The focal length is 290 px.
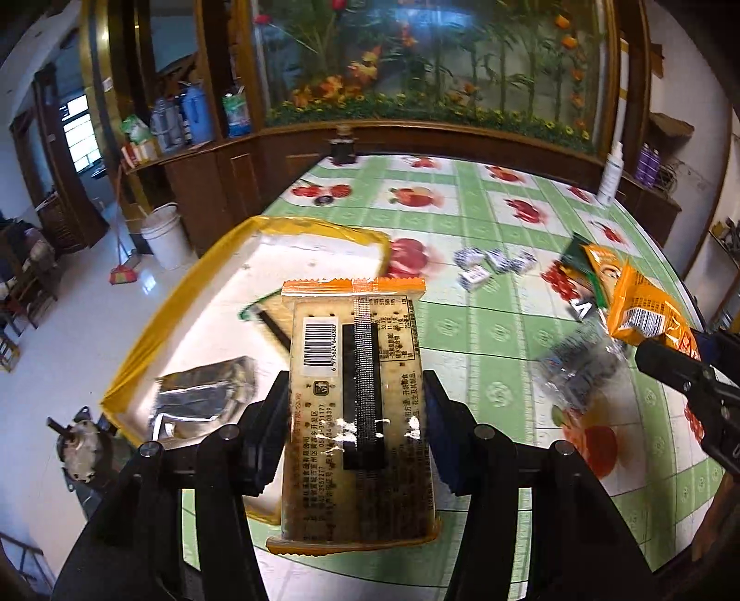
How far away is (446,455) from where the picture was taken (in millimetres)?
77

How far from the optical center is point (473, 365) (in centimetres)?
22.7

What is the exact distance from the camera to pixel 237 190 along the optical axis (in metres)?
1.363

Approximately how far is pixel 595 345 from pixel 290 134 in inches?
56.51

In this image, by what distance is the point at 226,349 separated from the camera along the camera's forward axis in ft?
0.825

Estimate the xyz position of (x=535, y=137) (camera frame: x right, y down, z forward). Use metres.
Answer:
(0.858, -0.792, 0.988)

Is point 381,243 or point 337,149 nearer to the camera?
point 381,243

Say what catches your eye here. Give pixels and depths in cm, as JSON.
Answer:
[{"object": "crinkly silver foil pack", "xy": [204, 398], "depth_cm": 18.9}, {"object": "tray", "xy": [139, 352], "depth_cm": 20.6}, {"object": "flat rectangular cracker pack", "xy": [356, 398], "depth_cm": 10.3}]

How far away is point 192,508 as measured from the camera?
0.476 ft

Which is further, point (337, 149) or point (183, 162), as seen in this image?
point (183, 162)

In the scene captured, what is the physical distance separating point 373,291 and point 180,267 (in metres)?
1.992

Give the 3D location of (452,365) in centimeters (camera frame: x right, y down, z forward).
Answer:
(8.2, 5.3, 22.9)

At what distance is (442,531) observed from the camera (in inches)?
5.34

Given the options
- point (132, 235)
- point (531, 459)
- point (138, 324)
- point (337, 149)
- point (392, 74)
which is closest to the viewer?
point (531, 459)

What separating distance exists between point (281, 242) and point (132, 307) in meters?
1.749

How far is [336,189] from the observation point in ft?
1.585

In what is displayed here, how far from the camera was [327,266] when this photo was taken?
0.329m

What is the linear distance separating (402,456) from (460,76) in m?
1.447
